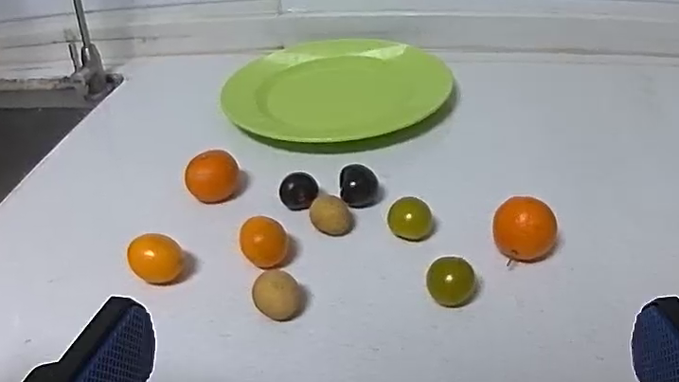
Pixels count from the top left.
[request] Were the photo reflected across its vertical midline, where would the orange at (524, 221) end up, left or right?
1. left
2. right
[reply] 1.
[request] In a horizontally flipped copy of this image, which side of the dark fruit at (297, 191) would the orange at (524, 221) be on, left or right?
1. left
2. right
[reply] 1.
